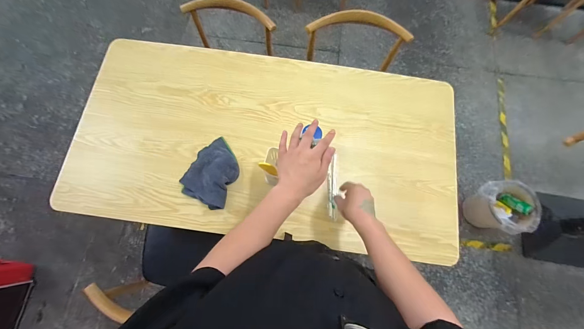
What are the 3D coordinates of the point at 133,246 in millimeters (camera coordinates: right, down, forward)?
(-837, 430, 1360)

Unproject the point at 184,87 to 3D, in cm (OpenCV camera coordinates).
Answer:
(-34.4, -24.7, 82.7)

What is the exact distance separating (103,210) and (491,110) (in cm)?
200.5

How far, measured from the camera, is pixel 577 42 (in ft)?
5.271

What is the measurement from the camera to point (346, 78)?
84.4 centimetres

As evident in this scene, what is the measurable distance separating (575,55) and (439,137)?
1.677m

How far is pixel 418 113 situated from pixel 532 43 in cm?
148.4

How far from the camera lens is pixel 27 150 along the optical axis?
1472 mm

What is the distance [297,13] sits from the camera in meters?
1.754

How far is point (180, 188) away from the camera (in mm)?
753

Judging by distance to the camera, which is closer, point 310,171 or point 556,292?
point 310,171

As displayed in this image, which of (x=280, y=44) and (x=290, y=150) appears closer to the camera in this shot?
(x=290, y=150)

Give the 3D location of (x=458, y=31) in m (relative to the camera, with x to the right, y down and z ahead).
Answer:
(1.093, -0.872, 1.696)

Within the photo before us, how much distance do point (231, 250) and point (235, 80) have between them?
59.1 centimetres

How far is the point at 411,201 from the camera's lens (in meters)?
0.762

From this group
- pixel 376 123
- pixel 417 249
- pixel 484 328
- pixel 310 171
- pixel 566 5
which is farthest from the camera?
pixel 566 5

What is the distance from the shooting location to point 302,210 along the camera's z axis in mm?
745

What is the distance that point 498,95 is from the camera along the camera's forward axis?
5.235 feet

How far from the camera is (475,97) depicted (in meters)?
1.587

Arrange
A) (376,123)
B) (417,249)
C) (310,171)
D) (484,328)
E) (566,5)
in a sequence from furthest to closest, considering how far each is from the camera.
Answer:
(566,5), (484,328), (376,123), (417,249), (310,171)

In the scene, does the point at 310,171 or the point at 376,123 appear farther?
the point at 376,123

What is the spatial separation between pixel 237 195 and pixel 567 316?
1744mm

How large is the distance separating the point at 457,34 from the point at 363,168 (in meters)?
1.535
